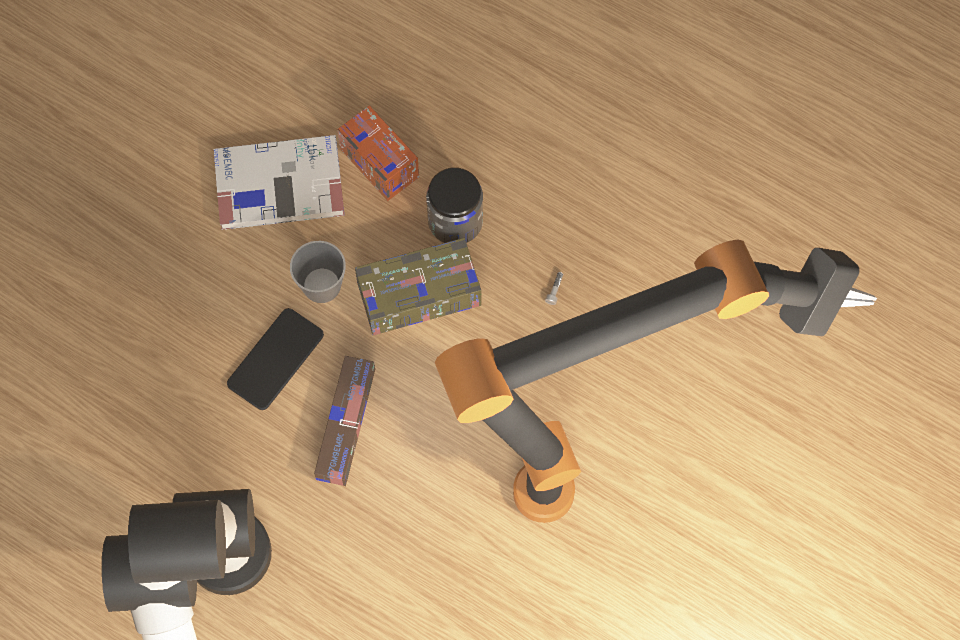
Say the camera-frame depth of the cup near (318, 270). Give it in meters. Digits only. 2.9
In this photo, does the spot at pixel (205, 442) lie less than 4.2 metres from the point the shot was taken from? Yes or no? Yes.
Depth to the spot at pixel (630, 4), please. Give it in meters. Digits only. 3.1
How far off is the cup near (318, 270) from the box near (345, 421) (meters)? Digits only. 0.3
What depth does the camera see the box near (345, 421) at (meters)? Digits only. 2.8
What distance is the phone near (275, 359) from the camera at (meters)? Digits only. 2.9
